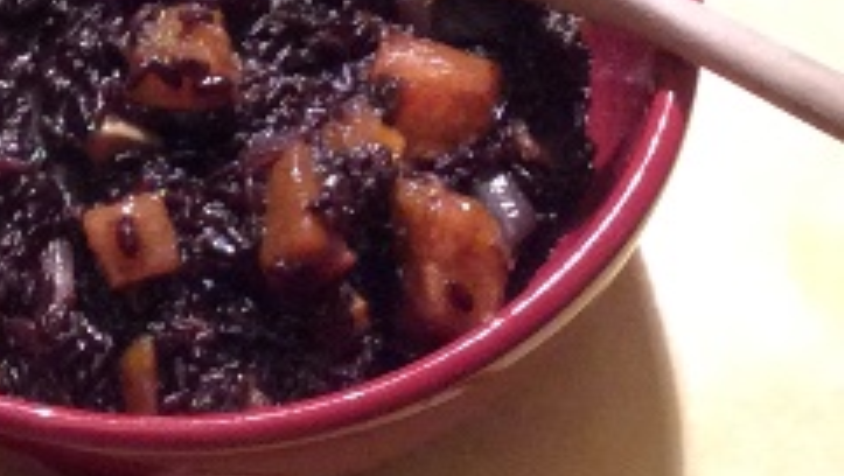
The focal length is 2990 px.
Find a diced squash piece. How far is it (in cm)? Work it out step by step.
Pixel: (446, 260)
Edge pixels: (429, 176), (464, 330)
Span in pixels = √((464 - 429)² + (330 - 176)²) = 158 px
Actual span ≈ 3.2 cm
Distance from the camera = focal length · actual span / span in pixels = 2990 · 3.2 / 158 = 60.6 cm
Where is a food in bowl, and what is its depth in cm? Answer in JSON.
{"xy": [127, 85], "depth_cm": 62.3}
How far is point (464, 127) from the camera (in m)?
0.627
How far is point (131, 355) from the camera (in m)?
0.608
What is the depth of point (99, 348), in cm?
60.9
